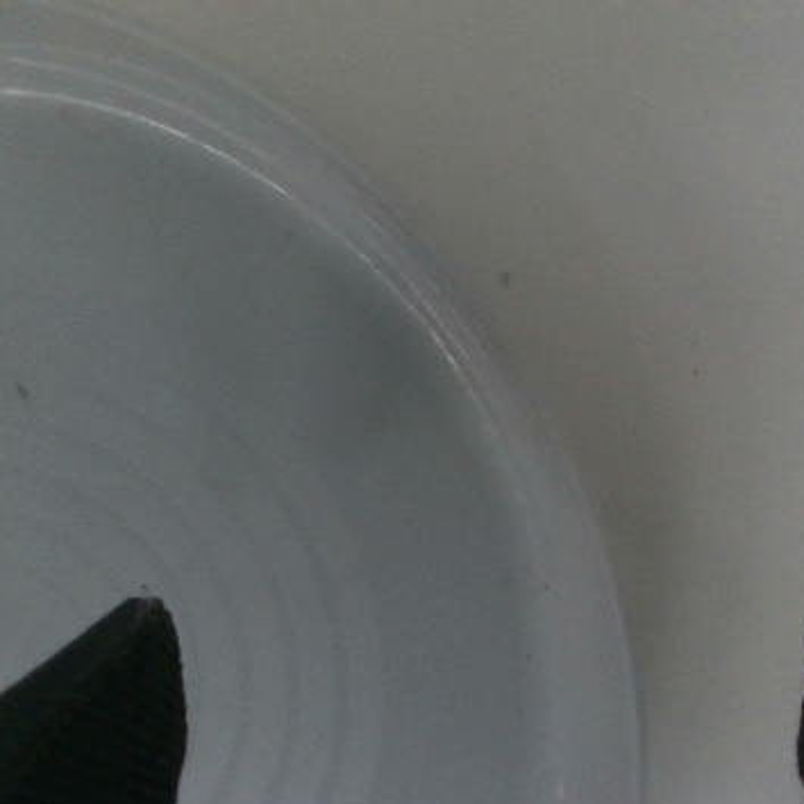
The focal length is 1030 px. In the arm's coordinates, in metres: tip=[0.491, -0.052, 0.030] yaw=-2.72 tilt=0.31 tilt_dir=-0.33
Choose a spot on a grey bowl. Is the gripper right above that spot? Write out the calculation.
Grey bowl: pixel (53, 457)
Spot straight below the gripper: (519, 624)
Error right in the image: about -0.070 m
Error up in the image: about 0.019 m
Image right, in the arm's axes = (cos(yaw), sin(yaw)) = (cos(-2.72), sin(-2.72)) = (-0.912, -0.409)
Image up, in the arm's axes = (-sin(yaw), cos(yaw)) = (0.409, -0.912)
Move = error right * image right + error up * image up = -0.070 * (-0.912, -0.409) + 0.019 * (0.409, -0.912) = (0.072, 0.011) m
Goal = tip + move = (0.491, -0.052) + (0.072, 0.011) = (0.563, -0.041) m
Distance to move = sqrt(0.072^2 + 0.011^2) = 0.073 m
Lined up (within 0.02 m)? 0.073 >= 0.02, so no
